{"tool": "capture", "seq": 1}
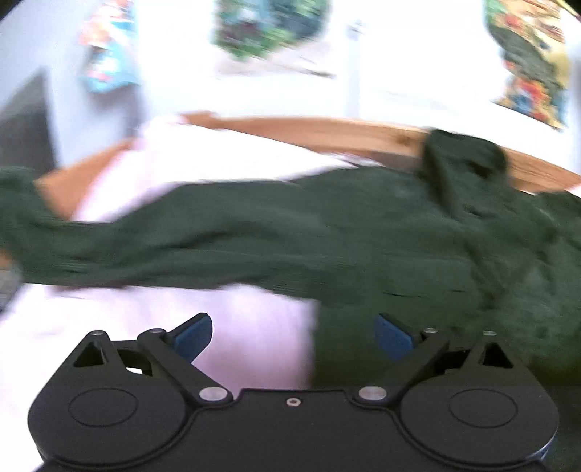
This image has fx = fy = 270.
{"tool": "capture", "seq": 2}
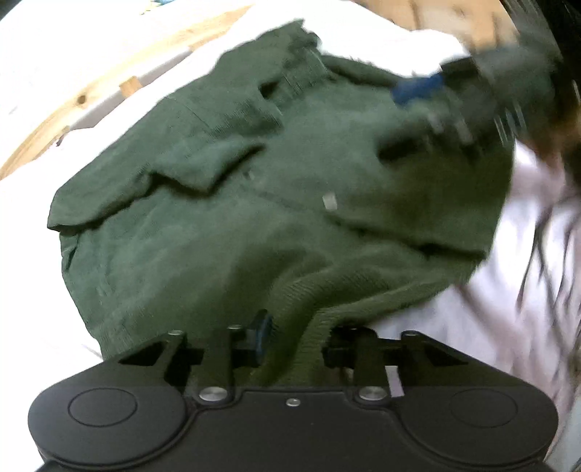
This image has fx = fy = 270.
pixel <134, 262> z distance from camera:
9.9 inches
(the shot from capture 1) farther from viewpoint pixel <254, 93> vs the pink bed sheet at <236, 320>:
pixel <254, 93>
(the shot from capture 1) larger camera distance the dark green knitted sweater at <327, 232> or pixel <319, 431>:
the dark green knitted sweater at <327, 232>
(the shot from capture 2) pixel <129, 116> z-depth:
16.9 inches
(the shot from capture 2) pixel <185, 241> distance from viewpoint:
9.9 inches
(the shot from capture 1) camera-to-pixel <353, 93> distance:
18.0 inches
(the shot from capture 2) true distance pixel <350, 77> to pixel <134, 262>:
15.6 inches
